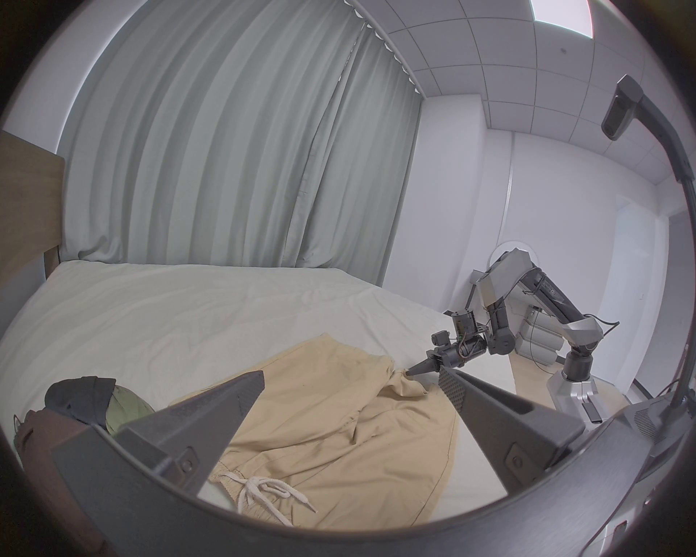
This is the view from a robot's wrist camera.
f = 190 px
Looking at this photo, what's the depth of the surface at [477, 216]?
Estimated at 2.12 metres.
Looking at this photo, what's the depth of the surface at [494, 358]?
Estimated at 0.63 metres.
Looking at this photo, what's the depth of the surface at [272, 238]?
Estimated at 1.26 metres.
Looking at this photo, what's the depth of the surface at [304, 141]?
Estimated at 1.11 metres.
